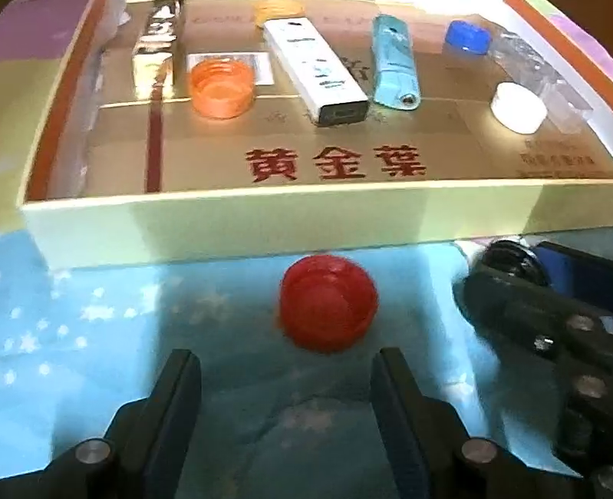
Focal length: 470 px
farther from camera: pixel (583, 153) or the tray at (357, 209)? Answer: Comparing the tray at (357, 209) and pixel (583, 153), the more distant object is pixel (583, 153).
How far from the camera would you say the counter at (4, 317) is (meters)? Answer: Measured from the camera, the counter at (4, 317) is 0.127 m away.
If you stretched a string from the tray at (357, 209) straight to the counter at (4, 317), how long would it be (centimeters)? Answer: The real-world distance between the tray at (357, 209) and the counter at (4, 317) is approximately 11.8 cm.
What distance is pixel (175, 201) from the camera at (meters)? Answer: Pixel (175, 201) lies at roughly 0.127 m from the camera.
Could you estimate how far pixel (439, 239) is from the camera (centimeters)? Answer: Seen from the camera, pixel (439, 239) lies at a depth of 16.9 cm.
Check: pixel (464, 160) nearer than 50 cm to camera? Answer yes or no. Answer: Yes
